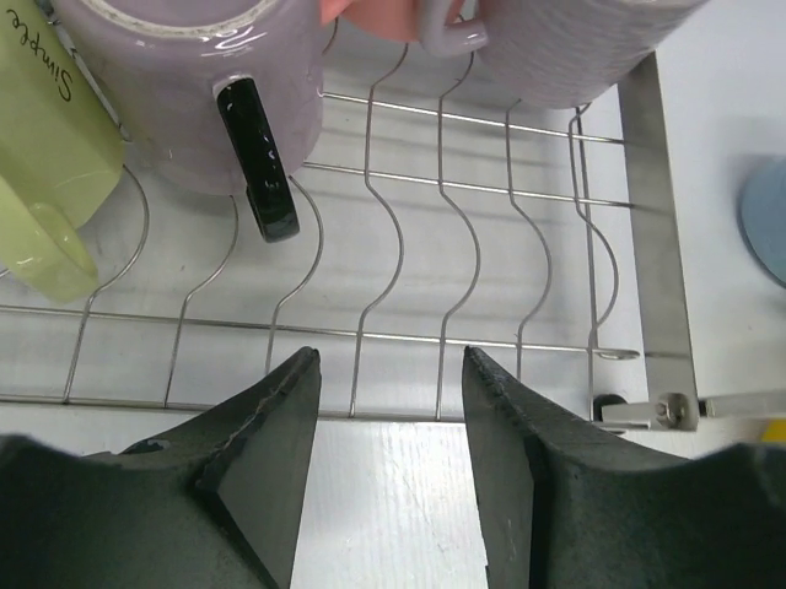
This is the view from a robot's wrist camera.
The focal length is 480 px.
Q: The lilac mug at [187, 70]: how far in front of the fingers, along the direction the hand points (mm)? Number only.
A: 60
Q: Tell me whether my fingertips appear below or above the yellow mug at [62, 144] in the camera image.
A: below
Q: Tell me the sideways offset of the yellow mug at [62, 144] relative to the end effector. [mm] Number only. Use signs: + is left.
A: 115
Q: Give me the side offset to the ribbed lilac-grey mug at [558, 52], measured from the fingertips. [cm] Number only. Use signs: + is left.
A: -7.5
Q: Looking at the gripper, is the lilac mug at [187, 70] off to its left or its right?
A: left
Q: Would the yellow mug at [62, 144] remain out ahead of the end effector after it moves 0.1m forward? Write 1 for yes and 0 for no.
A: 0
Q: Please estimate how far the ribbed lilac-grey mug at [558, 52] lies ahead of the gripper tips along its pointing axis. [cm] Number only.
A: 15.1
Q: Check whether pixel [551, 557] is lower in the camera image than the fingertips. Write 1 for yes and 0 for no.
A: 1
